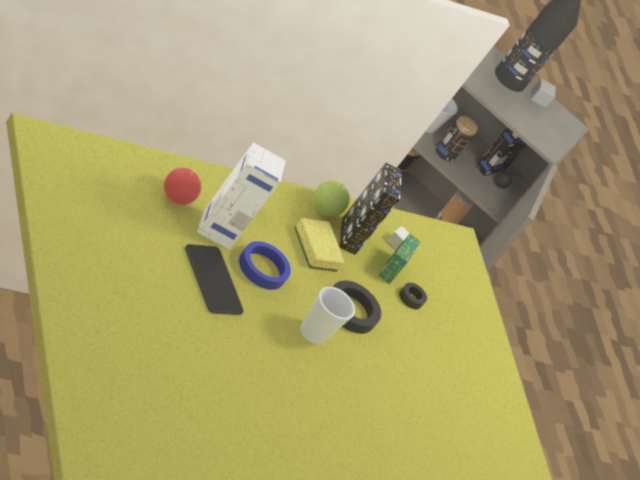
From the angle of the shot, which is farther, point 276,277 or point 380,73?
point 380,73

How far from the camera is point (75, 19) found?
440.5 centimetres

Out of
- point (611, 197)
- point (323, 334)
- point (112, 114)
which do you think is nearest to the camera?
point (323, 334)

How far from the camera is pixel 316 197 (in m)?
4.329

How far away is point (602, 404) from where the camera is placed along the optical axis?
587.8cm

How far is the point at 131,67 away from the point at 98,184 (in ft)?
1.763

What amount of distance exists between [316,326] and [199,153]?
845 mm

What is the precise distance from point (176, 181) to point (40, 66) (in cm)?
55.0

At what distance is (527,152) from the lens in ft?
18.084

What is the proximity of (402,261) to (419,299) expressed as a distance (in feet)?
0.285

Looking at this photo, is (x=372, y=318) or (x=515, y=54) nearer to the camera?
(x=372, y=318)

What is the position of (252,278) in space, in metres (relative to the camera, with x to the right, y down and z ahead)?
(-0.127, 0.073, 4.103)

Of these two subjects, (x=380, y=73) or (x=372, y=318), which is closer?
(x=372, y=318)

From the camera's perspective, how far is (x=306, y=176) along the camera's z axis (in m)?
4.900

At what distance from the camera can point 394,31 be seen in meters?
4.604

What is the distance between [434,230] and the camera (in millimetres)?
4517

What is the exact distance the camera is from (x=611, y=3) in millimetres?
7378

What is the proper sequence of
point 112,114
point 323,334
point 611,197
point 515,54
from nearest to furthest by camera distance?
point 323,334 < point 112,114 < point 515,54 < point 611,197

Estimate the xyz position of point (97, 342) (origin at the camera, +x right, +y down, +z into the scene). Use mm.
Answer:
(-387, 178, 3790)

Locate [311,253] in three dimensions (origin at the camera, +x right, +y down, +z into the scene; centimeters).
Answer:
(-1.6, 2.6, 422.0)

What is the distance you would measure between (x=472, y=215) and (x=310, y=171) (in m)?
0.884

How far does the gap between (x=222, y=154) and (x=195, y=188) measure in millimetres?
688

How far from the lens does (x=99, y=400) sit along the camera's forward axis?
370.1 centimetres
